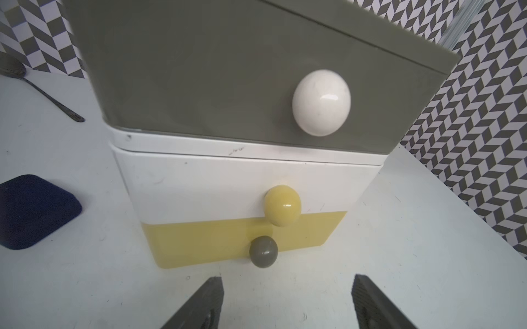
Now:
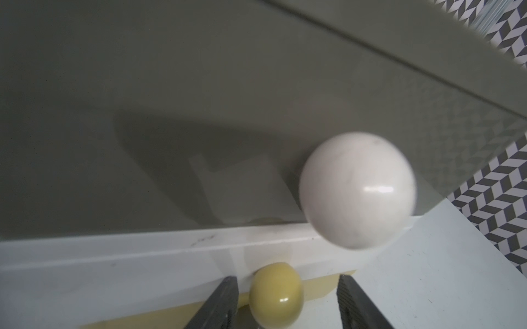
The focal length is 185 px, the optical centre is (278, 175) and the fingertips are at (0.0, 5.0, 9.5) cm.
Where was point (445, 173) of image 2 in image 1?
[397, 116]
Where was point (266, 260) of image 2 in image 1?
[274, 180]
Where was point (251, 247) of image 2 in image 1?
[265, 164]
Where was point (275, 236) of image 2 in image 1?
[280, 156]
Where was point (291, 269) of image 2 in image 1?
[291, 188]
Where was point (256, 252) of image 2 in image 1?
[268, 170]
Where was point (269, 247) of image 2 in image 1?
[276, 166]
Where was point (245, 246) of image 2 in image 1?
[261, 162]
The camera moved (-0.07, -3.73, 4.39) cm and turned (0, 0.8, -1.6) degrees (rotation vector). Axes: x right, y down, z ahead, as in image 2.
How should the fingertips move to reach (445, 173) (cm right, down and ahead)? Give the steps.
Same point in image 1: (397, 116)
Lens distortion: small
Corrected for the turn = (397, 116) rotated by (0, -0.8, 1.6) degrees = (395, 120)
Disparity in y = 120 - 173 = -53 px
Pixels from centre = 120 - 175 = -55 px
Depth = (focal length × move down - pixels from centre × move ahead) / disparity = (185 × (-3.73) - (-55) × 4.39) / (-53) = (-690.05 - (-241.45)) / (-53) = -448.6 / (-53) = 8.5 cm
Right of the camera = (x - centre x) × depth / focal length = (445 - 278) × 8.5 / 185 = 7.7 cm
Down from the camera = (y - centre y) × depth / focal length = (173 - 175) × 8.5 / 185 = -0.1 cm
Offset = (right, down, depth) - fingertips = (7.7, -0.1, 8.5) - (0.0, 5.0, 9.5) = (7.7, -5.1, -1.0) cm
Is that point where the fingertips would close? no
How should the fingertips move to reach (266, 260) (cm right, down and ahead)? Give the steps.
Same point in image 1: (274, 180)
Lens distortion: small
Corrected for the turn = (274, 180) rotated by (0, -0.8, 1.6) degrees = (271, 180)
Disparity in y = 180 - 260 = -80 px
Pixels from centre = 180 - 175 = 5 px
Depth = (focal length × move down - pixels from centre × move ahead) / disparity = (185 × (-3.73) - 5 × 4.39) / (-80) = (-690.05 - 21.95) / (-80) = -712 / (-80) = 8.9 cm
Right of the camera ≈ -0.6 cm
Down from the camera ≈ 3.8 cm
Offset = (right, down, depth) - fingertips = (-0.6, 3.8, 8.9) - (0.0, 5.0, 9.5) = (-0.6, -1.2, -0.6) cm
Is that point where the fingertips would close? maybe
